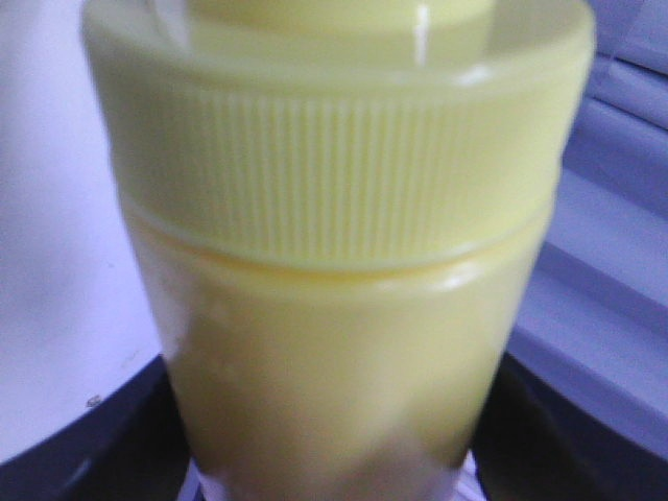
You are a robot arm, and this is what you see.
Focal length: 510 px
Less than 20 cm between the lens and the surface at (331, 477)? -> Yes
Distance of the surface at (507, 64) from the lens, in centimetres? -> It's roughly 5.4 cm from the lens.
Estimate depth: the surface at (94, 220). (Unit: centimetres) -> Somewhere near 11.9 cm.
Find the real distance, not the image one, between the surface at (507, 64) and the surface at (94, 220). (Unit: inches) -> Approximately 3.9 in.
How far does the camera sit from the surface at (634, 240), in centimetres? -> Its depth is about 79.7 cm.
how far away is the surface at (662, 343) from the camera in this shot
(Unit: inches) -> I'd say 32.1 in.
